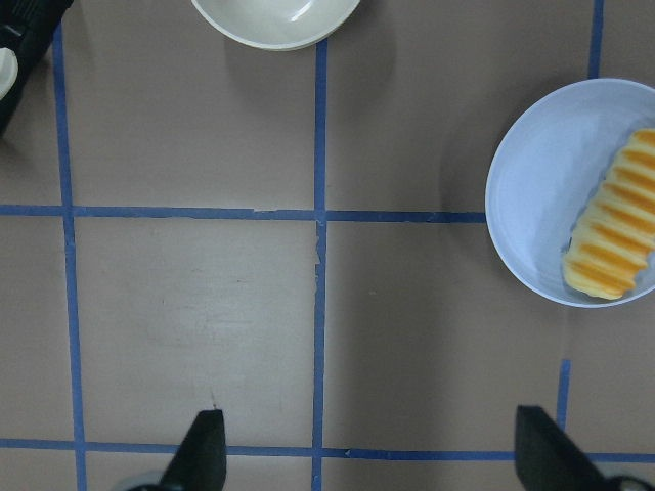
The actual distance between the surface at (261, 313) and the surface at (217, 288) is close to 0.048 m.
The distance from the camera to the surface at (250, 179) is 0.442 m.
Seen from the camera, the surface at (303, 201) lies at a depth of 0.444 m.
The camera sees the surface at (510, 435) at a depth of 0.473 m.
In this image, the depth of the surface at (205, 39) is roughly 0.426 m.
